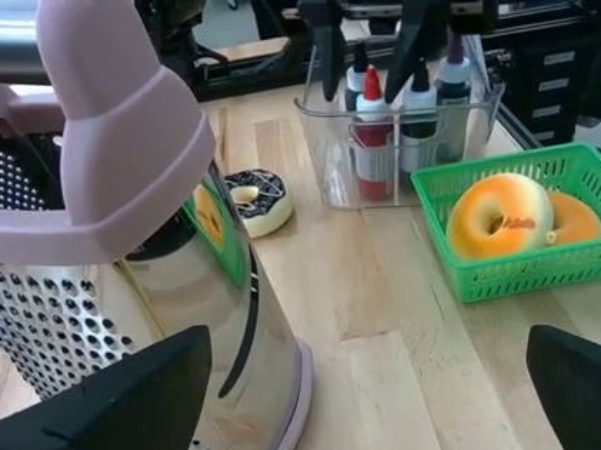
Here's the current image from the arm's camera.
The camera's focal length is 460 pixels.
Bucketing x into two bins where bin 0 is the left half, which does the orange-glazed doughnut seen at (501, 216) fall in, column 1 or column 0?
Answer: column 1
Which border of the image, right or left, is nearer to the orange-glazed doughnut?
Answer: right
